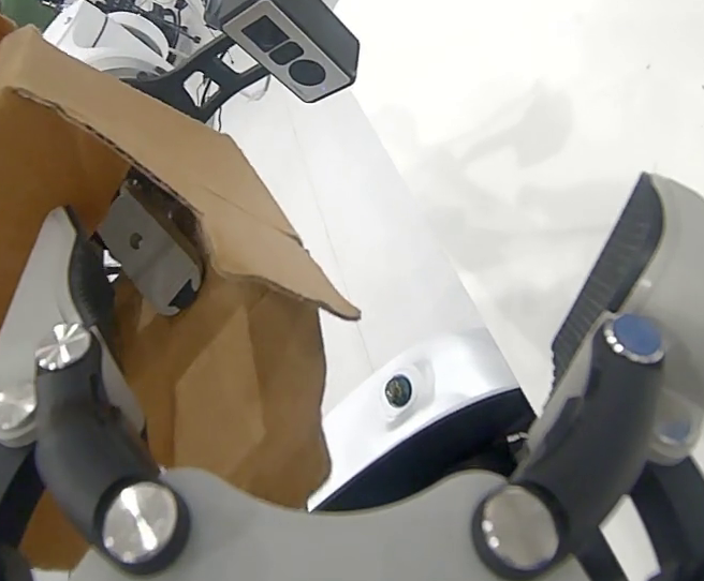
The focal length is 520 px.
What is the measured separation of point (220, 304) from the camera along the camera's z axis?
0.16 metres

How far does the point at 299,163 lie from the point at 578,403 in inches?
80.23

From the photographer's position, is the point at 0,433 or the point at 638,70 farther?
the point at 638,70

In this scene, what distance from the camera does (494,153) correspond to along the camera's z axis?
400mm

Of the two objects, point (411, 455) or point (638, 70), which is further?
point (411, 455)

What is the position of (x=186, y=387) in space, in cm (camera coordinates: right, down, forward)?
(-4.8, 2.9, 16.2)

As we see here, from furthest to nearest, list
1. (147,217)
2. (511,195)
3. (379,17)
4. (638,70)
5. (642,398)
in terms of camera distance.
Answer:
1. (379,17)
2. (511,195)
3. (638,70)
4. (147,217)
5. (642,398)

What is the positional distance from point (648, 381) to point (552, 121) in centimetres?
33.7

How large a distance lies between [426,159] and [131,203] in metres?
0.33

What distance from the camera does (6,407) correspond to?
8.5 cm

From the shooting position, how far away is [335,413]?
101.3 cm

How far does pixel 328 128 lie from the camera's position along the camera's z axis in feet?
6.41

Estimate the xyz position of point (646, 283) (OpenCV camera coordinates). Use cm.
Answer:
(4.6, -0.1, 8.4)

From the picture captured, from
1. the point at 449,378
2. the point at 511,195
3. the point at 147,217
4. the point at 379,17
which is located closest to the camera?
the point at 147,217

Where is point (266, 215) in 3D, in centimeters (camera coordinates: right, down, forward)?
(-2.2, -2.1, 14.5)

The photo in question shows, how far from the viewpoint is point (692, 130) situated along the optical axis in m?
0.29

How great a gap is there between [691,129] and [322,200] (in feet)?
5.30

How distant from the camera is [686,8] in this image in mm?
299

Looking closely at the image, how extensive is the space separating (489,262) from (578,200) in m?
0.08

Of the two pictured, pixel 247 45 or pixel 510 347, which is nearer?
pixel 247 45

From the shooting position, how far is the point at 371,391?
933 millimetres

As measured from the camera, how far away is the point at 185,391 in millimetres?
162

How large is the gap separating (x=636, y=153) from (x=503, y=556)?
322mm
